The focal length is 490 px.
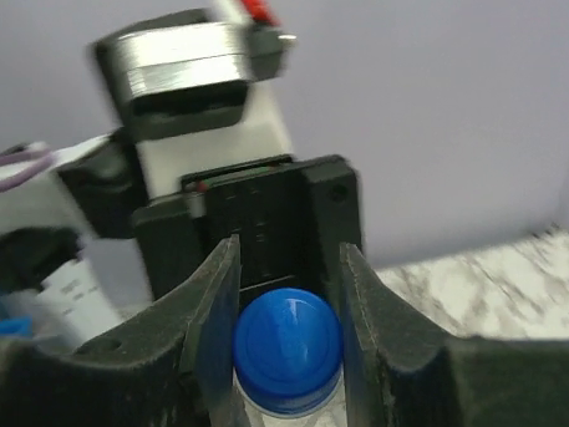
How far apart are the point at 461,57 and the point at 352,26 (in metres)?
0.19

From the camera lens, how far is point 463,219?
3.078 feet

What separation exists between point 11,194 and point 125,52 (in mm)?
314

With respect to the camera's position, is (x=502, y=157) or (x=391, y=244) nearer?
(x=502, y=157)

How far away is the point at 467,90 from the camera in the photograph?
2.508 feet

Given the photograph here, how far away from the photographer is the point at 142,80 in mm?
150

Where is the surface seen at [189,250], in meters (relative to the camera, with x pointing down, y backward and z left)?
(0.013, -0.177, 0.033)

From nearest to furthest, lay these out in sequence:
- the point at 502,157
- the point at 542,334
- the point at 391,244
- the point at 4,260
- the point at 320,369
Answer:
the point at 320,369
the point at 4,260
the point at 542,334
the point at 502,157
the point at 391,244

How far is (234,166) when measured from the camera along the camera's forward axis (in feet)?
0.65

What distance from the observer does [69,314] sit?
1.712 feet

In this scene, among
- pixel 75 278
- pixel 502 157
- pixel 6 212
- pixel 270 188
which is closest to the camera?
pixel 270 188

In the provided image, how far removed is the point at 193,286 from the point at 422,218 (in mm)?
852

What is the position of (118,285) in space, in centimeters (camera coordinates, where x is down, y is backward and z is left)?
(12.5, -87.2, 28.7)

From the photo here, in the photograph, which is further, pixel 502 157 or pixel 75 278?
pixel 502 157

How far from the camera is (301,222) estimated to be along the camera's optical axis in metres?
0.20

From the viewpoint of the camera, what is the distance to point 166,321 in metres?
0.09

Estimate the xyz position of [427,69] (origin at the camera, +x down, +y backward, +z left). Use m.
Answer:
(-0.222, -0.728, -0.220)

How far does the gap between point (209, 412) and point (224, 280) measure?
35 millimetres

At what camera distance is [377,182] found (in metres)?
0.84

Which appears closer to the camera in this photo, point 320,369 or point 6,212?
point 320,369

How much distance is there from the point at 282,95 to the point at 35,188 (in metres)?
0.40

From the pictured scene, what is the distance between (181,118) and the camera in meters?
0.17

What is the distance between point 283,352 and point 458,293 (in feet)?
2.60
